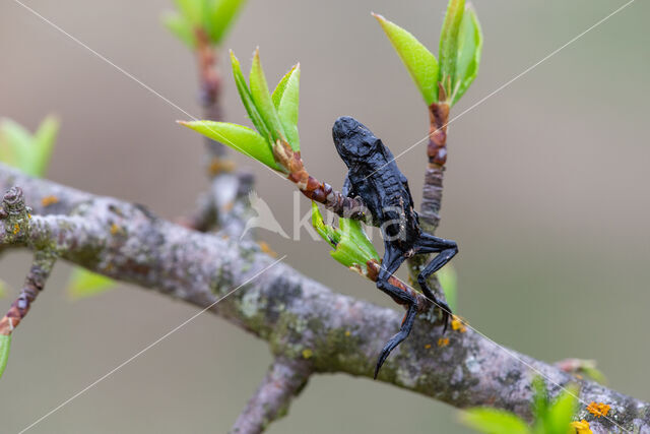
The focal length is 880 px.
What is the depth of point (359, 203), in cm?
22.3
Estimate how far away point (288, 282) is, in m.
0.282
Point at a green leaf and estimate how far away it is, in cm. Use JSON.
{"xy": [237, 139], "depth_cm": 21.1}
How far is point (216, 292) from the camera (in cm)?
28.8
